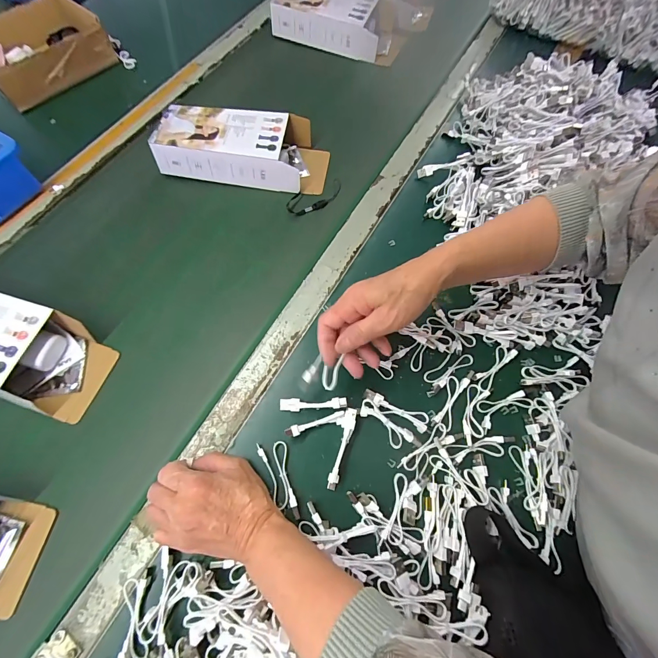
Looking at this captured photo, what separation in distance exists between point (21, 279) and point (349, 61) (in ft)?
2.21

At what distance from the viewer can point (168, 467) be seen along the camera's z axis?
32.2 cm

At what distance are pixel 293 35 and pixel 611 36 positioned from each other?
57.7cm

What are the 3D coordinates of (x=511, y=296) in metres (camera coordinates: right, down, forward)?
(0.230, -0.041, 0.419)

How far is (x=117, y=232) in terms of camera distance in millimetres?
510

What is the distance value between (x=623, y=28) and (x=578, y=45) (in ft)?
0.22

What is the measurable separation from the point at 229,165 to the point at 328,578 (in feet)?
1.69

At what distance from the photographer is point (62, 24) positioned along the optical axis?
2.157 feet

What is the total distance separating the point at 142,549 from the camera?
333 millimetres

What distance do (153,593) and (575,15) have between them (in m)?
1.04

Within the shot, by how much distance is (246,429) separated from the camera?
14.58 inches

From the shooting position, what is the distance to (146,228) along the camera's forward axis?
51.3 centimetres

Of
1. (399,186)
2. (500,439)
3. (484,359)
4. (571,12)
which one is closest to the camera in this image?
(500,439)

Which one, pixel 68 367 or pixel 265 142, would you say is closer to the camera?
pixel 68 367

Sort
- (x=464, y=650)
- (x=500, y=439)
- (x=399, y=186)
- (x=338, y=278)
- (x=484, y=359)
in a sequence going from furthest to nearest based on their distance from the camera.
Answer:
1. (x=399, y=186)
2. (x=338, y=278)
3. (x=484, y=359)
4. (x=500, y=439)
5. (x=464, y=650)

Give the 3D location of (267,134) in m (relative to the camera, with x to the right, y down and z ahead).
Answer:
(-0.092, -0.291, 0.497)

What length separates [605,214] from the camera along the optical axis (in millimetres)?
296

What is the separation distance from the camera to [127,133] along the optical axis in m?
0.56

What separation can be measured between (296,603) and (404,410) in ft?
0.67

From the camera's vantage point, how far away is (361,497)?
33.7 cm

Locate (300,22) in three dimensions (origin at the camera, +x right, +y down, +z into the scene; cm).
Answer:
(-5.3, -57.1, 62.0)

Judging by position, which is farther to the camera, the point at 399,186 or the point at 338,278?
the point at 399,186

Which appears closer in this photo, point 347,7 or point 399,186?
point 399,186
